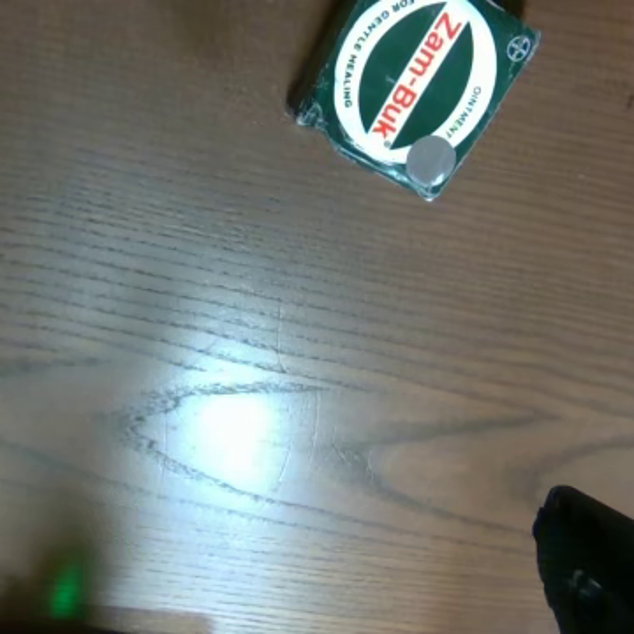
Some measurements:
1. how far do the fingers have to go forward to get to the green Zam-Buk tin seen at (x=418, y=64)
around 13.4 centimeters
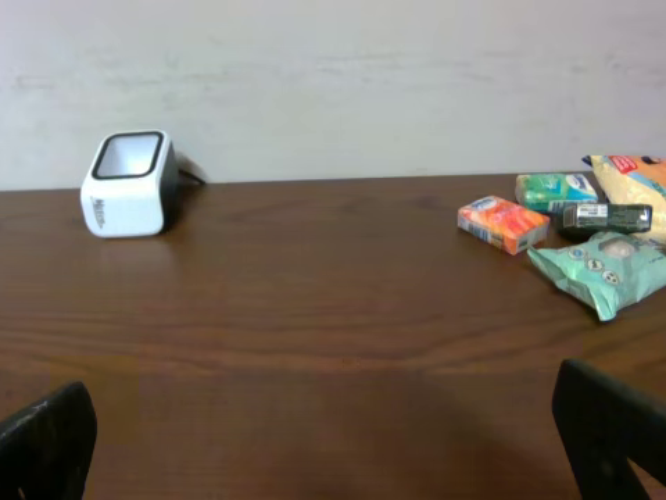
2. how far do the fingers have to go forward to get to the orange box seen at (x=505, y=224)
around 32.7 centimeters
